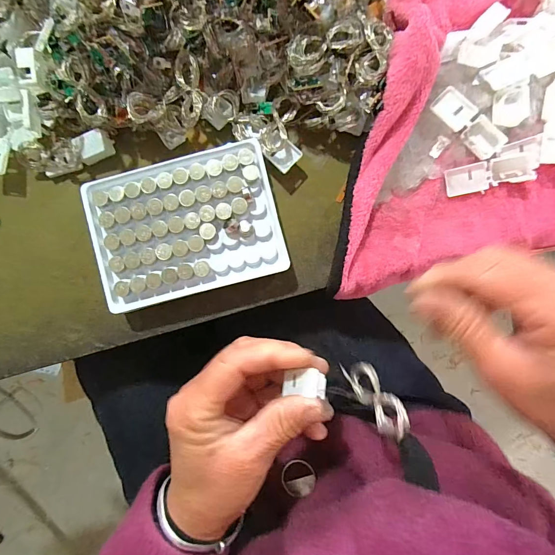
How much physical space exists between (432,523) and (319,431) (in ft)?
0.25

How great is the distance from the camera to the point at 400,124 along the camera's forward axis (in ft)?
0.80

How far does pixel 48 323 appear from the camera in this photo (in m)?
0.27

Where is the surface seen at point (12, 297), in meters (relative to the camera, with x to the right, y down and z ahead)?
(-0.205, 0.016, 0.268)

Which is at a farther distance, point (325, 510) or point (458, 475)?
point (458, 475)

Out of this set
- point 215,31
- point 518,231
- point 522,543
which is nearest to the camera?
point 522,543

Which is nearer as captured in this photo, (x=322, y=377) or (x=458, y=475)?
(x=322, y=377)

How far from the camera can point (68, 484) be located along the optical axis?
1.08 metres

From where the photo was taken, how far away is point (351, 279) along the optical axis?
0.856 feet

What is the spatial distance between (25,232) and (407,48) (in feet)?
0.99

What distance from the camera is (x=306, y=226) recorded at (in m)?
0.27

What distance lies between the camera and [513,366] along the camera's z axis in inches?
7.49

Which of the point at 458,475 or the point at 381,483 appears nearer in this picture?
the point at 381,483

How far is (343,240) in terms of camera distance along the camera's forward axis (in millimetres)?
253

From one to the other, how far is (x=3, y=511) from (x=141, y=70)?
1319 mm

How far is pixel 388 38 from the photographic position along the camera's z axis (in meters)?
0.23

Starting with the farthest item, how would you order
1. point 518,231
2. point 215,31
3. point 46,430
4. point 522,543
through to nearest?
point 46,430 > point 518,231 > point 215,31 > point 522,543

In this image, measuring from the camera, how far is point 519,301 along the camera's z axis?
185 mm

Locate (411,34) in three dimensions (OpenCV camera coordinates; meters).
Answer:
(0.081, -0.146, 0.215)

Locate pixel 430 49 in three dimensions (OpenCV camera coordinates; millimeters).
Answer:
(94, -140, 220)

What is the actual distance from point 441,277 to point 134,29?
0.803ft

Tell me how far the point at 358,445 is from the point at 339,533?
7.5cm

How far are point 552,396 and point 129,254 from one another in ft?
0.86
